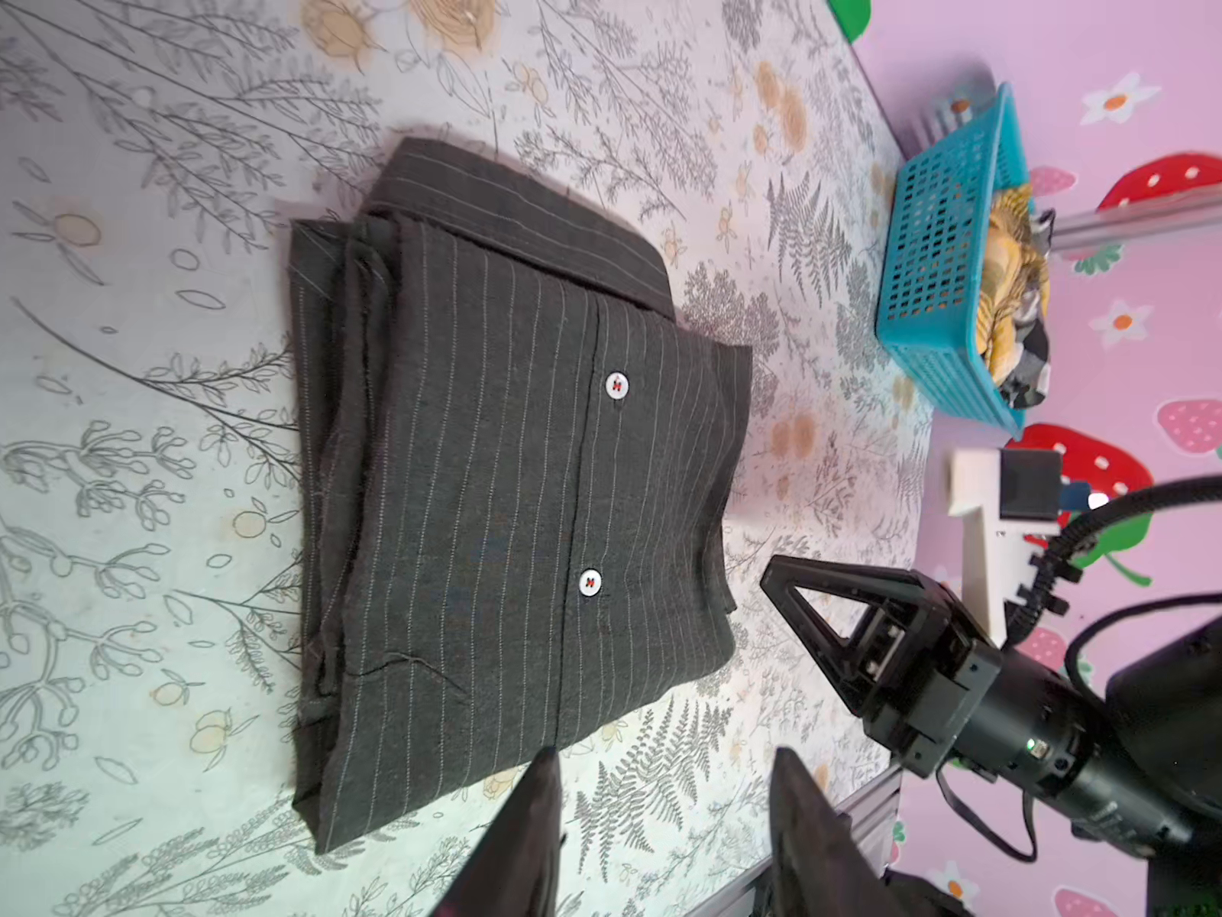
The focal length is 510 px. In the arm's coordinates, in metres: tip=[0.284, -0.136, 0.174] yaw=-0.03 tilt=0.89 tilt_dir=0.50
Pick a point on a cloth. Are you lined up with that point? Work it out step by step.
Cloth: pixel (519, 597)
Where the gripper would land if lowered vertically: (398, 621)
Gap right in the image ≈ 0.048 m
Gap up in the image ≈ -0.002 m
Image right, in the arm's axes = (cos(yaw), sin(yaw)) = (cos(-0.03), sin(-0.03)) = (1.000, -0.030)
Image up, in the arm's axes = (-sin(yaw), cos(yaw)) = (0.030, 1.000)
Move = gap right × image right + gap up × image up = 0.048 × (1.000, -0.030) + (-0.002) × (0.030, 1.000) = (0.048, -0.003) m
Target = tip + move = (0.284, -0.136) + (0.048, -0.003) = (0.332, -0.139) m
Length of the move = √(0.048² + (-0.003)²) = 0.048 m
Lined up (within 0.02 m)? 0.048 ≥ 0.02, so no
